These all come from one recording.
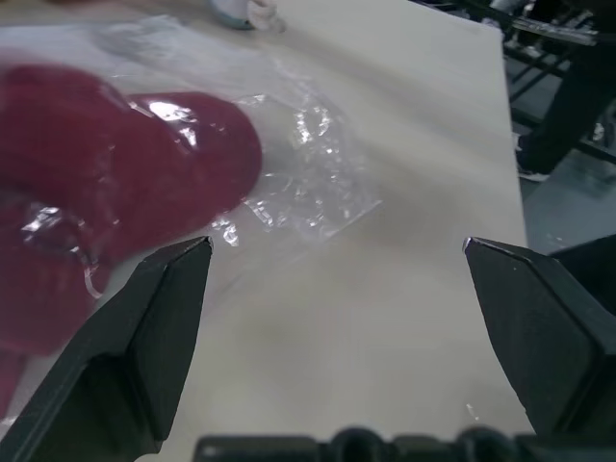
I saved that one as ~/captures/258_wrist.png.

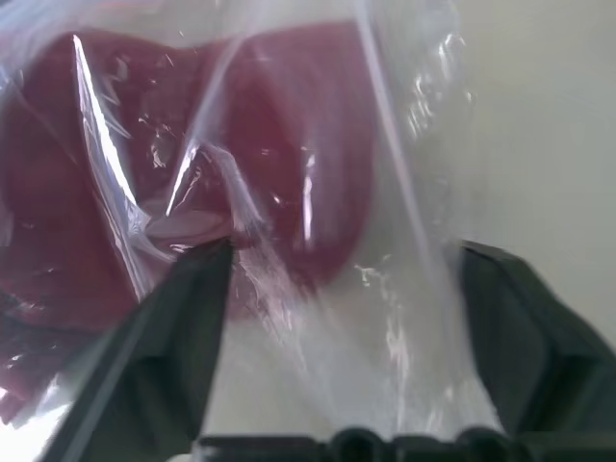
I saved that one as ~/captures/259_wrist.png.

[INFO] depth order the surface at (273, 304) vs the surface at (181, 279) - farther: The surface at (273, 304)
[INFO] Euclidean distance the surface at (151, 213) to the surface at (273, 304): 0.04 meters
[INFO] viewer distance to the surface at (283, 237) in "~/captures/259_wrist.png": 0.10 meters
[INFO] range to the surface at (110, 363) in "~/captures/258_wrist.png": 0.06 meters
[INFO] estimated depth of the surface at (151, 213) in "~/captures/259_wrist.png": 0.10 meters
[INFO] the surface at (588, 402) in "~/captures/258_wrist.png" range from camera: 0.06 meters
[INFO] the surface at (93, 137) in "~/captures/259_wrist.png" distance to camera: 0.10 meters
